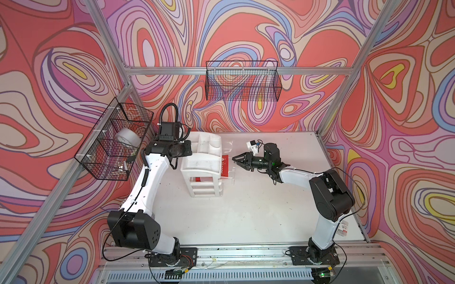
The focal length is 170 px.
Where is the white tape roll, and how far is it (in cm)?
(127, 136), 74.9 cm
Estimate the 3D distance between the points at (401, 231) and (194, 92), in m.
1.157
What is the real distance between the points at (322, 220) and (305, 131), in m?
0.822
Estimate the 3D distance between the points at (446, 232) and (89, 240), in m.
1.238
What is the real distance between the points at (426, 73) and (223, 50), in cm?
78.3
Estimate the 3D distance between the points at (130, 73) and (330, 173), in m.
1.023
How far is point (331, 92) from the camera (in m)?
1.043
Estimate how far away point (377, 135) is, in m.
0.779
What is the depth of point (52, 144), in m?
0.551
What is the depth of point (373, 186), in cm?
79.2
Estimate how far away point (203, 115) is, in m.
1.162
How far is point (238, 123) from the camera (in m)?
1.221
